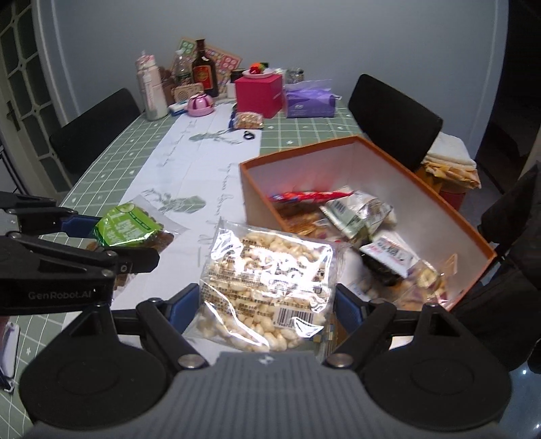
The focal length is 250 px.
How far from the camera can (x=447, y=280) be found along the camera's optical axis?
0.253 metres

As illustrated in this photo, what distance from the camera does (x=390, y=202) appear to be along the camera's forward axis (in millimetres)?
375

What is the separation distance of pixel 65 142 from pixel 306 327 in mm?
876

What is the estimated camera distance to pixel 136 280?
0.348 m

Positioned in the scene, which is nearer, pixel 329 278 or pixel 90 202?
pixel 329 278

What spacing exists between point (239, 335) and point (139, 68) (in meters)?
0.882

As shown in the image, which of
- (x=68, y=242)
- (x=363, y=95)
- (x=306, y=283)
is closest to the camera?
(x=306, y=283)

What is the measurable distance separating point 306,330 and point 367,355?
5.8cm

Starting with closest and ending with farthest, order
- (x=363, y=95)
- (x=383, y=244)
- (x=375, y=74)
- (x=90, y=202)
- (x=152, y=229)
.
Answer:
(x=152, y=229) → (x=383, y=244) → (x=90, y=202) → (x=363, y=95) → (x=375, y=74)

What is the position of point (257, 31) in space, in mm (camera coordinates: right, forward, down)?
(-34, 745, -739)

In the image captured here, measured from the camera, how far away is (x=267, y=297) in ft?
0.411

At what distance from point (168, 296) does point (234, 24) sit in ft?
3.108

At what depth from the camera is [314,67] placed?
0.841 m

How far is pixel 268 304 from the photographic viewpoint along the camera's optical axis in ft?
0.404

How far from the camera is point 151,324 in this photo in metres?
0.073

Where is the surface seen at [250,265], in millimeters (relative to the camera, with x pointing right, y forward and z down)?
(-9, 136, 20)

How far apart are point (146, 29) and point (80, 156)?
0.586 metres

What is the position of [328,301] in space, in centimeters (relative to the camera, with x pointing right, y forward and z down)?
(3.1, 12.1, 3.7)

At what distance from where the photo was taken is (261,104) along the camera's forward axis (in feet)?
2.263

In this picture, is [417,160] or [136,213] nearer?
[136,213]

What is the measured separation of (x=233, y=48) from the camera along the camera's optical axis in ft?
2.617

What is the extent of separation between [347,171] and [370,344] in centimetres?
42.1

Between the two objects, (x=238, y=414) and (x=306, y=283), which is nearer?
(x=238, y=414)
